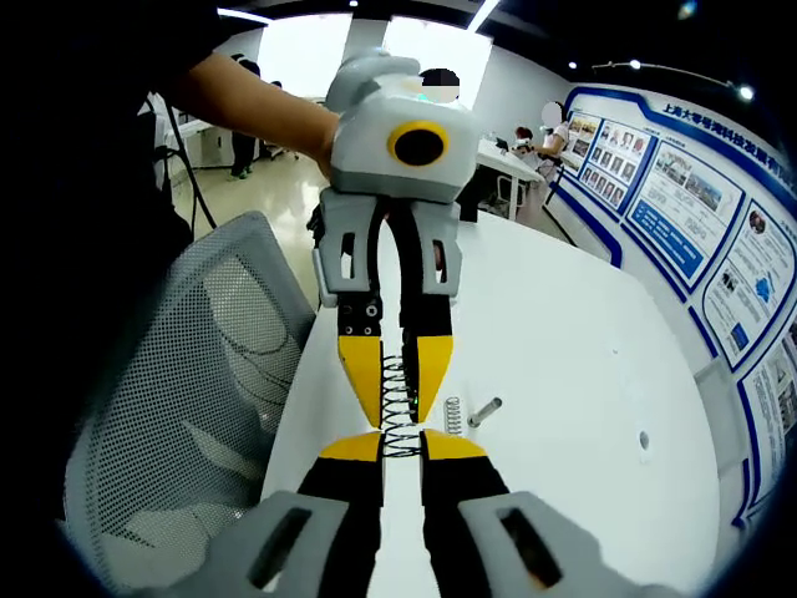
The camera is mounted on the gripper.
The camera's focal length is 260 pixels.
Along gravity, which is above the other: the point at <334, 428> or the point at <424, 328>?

The point at <424, 328>

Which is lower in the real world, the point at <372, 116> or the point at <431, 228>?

The point at <431, 228>

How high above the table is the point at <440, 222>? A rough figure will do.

~209 mm

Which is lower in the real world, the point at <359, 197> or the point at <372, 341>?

The point at <372, 341>

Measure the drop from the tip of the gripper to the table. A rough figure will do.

~146 mm

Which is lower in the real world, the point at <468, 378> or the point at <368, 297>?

The point at <468, 378>

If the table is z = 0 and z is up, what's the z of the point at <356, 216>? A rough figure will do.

~207 mm

